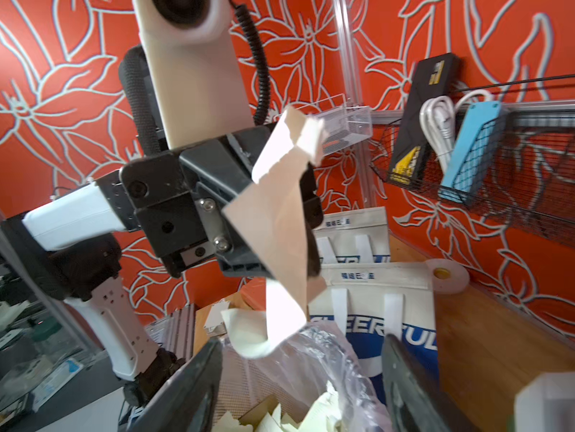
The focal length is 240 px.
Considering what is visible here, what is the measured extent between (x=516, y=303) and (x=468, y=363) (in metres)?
0.199

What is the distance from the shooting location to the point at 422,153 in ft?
1.555

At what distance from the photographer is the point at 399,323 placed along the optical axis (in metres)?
0.347

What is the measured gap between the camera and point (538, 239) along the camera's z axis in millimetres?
429

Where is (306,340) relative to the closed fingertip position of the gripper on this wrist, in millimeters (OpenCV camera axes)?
(16, 87, 188)

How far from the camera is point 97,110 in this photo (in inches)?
24.78

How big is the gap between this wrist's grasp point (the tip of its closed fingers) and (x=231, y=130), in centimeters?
11.2

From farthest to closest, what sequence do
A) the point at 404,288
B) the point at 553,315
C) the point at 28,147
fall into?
the point at 28,147 > the point at 553,315 > the point at 404,288

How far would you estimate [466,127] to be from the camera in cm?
39.2

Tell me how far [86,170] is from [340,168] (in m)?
0.756

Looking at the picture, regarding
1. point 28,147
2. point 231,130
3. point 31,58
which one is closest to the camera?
point 231,130

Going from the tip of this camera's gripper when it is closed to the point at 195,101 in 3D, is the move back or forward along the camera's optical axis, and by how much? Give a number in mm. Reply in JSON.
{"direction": "forward", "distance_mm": 30}

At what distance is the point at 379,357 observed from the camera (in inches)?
15.16

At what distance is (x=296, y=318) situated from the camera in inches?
2.90

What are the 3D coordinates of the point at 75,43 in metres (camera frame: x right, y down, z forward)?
(-0.482, -0.368, 0.578)

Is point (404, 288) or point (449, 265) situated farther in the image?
point (449, 265)

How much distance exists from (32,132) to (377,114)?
2.881 feet

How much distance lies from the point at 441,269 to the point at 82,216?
0.752 metres

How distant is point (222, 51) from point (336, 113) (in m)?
0.721

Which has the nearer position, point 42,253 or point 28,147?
point 42,253

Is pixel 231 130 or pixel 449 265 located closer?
pixel 231 130

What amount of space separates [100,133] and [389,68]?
2.533 feet

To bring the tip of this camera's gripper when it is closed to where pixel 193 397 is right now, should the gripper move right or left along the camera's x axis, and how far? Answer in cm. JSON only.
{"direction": "left", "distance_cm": 3.4}

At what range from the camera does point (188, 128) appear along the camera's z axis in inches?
5.17

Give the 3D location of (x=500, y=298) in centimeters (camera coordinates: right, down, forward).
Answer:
(50.1, 18.0, 53.7)

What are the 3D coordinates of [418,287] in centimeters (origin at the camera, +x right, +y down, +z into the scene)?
(18.2, 9.1, 32.3)

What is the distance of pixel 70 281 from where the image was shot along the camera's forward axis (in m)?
0.361
